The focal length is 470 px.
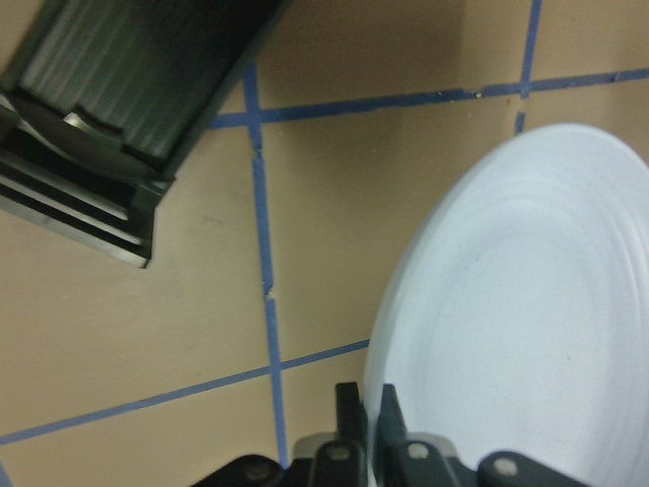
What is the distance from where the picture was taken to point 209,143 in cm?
34.1

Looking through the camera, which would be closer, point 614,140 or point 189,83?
point 614,140

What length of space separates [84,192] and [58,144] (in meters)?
0.032

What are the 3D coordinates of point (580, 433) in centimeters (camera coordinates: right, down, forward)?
(13.0, 9.7, 24.1)

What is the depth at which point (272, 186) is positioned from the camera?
37.3 cm

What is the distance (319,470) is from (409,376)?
0.111m

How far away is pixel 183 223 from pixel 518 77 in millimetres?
310

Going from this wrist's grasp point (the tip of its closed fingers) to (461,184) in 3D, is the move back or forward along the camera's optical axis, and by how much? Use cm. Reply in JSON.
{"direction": "forward", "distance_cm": 3.6}

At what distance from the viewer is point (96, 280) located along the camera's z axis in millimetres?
355

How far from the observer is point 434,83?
38.4cm

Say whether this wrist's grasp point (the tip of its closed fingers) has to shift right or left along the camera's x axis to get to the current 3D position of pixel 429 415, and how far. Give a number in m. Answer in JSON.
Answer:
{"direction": "right", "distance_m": 0.035}

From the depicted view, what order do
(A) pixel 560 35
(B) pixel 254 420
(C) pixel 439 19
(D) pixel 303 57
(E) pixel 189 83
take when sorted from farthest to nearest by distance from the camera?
(B) pixel 254 420 → (A) pixel 560 35 → (C) pixel 439 19 → (D) pixel 303 57 → (E) pixel 189 83

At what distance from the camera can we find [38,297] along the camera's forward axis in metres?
0.345

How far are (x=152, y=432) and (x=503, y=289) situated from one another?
1.175 feet

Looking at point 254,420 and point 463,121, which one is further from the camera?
point 254,420

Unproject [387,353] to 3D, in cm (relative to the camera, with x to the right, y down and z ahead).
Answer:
(2.0, 3.6, 15.7)

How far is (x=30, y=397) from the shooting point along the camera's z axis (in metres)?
0.376

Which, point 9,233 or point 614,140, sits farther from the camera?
point 9,233

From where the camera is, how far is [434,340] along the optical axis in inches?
8.45

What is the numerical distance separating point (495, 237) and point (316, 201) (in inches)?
7.84

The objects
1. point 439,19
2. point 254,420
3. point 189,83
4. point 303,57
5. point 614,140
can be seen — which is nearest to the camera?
point 614,140

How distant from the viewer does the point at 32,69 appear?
10.82 inches

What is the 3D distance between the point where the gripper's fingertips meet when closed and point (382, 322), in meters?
0.032

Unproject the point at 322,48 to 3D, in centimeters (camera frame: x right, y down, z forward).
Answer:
(-0.3, -14.3, 34.0)

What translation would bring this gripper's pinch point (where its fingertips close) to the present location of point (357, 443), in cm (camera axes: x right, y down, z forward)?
(-0.5, -0.7, -4.1)

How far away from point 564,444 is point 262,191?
26.1cm

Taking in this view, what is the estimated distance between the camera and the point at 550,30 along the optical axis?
1.316 ft
